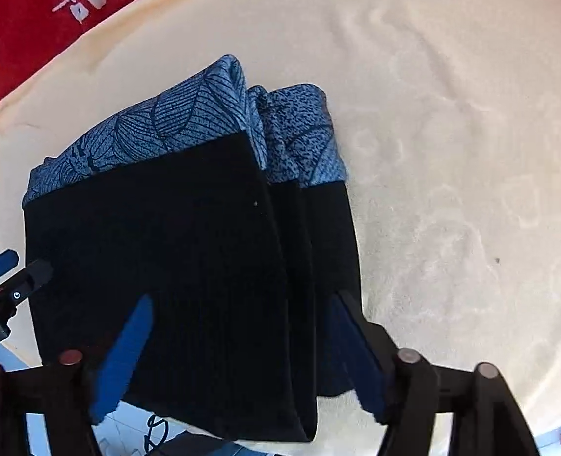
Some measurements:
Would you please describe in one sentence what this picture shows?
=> A folded black garment with a blue patterned band lies on a wrinkled beige surface, with a gripper's two blue-tipped fingers at the lower edge and a bit of red material in the top left corner.
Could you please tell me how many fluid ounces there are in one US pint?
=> 16 US fluid ounces
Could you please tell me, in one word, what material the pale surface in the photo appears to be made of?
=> Fabric
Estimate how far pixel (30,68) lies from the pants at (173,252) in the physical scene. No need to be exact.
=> 39 cm.
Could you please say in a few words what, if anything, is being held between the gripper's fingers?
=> Nothing, the fingers are apart
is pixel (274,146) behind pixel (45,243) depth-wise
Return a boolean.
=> False
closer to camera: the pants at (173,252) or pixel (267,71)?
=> The pants at (173,252).
